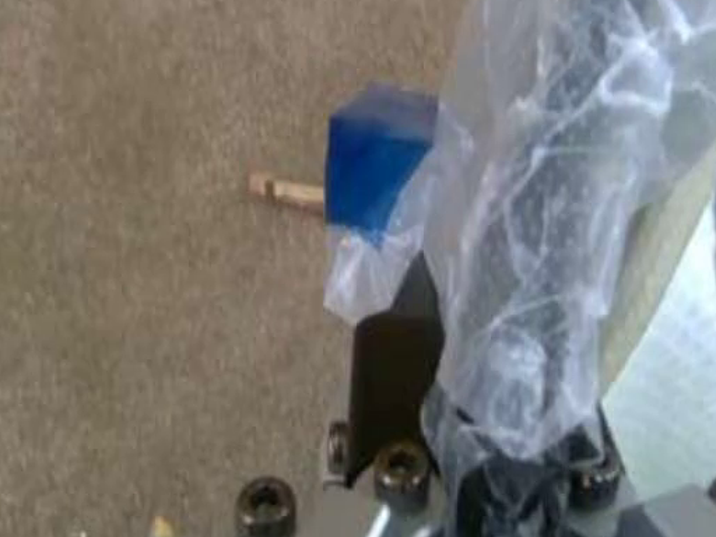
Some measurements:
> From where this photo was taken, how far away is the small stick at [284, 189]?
496 mm
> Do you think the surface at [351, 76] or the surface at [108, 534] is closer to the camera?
The surface at [108, 534]
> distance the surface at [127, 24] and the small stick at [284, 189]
145 mm
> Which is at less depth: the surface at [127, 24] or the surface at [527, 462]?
The surface at [527, 462]
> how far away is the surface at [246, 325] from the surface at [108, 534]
130 mm
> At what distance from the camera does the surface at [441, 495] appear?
103 mm
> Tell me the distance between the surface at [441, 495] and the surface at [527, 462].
14 mm
